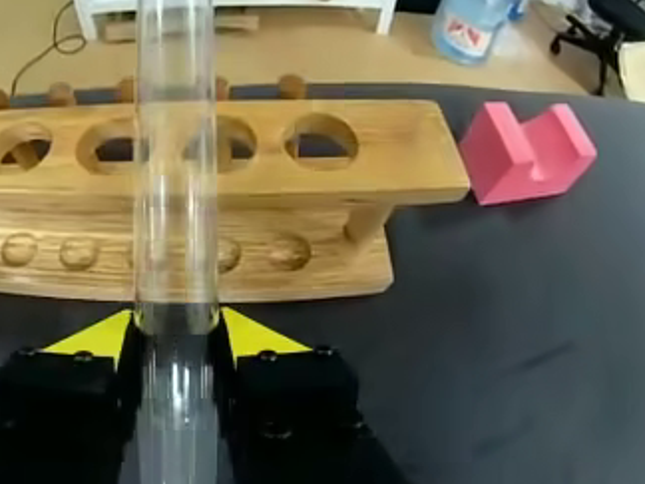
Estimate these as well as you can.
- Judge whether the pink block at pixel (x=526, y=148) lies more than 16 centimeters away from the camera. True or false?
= True
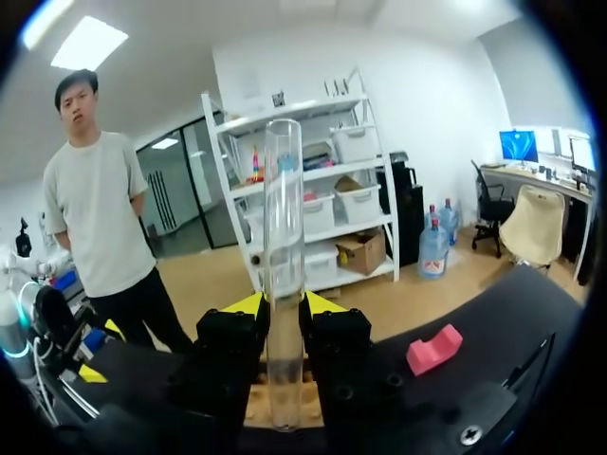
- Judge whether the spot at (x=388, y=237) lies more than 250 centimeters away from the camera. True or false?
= False
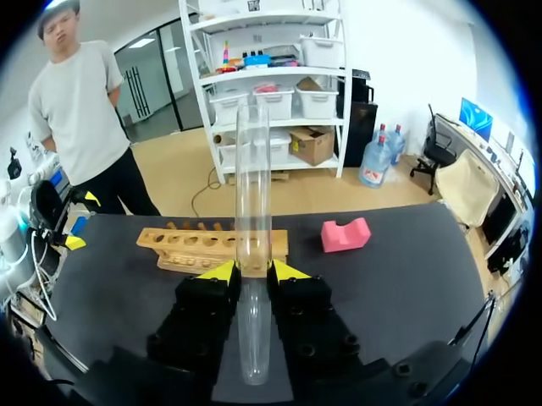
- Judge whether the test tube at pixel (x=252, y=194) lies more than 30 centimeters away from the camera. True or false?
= False
